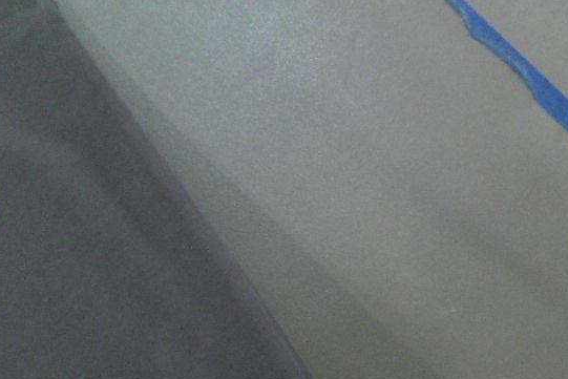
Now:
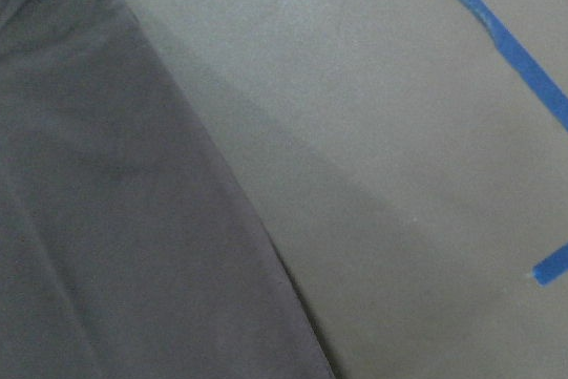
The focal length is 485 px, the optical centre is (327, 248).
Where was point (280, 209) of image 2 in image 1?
[284, 300]
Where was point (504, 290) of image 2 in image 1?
out of view
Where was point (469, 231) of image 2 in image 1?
[523, 323]
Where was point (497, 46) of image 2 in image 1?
[537, 99]
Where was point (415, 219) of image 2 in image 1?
[453, 309]
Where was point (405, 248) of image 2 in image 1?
[444, 346]
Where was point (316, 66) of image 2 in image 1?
[322, 126]
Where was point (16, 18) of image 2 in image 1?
out of view
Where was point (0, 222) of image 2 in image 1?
out of view
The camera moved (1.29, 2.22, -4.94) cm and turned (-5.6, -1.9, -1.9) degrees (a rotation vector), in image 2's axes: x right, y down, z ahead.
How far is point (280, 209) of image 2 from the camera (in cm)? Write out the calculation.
Same point in image 1: (284, 300)
Lens distortion: small
With the camera's turn undone = (284, 300) rotated by (5.6, 1.9, 1.9) degrees = (299, 251)
Disparity in y = 251 - 209 = 42 px
Pixels from centre = 251 - 248 = 3 px
Depth = (focal length * move down - pixels from centre * move ahead) / disparity = (485 * 2.22 - 3 * (-4.94)) / 42 = (1076.7 - (-14.82)) / 42 = 1091.52 / 42 = 26.0 cm
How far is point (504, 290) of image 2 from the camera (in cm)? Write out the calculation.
Same point in image 1: out of view, so can't triangulate
Depth: about 23.8 cm
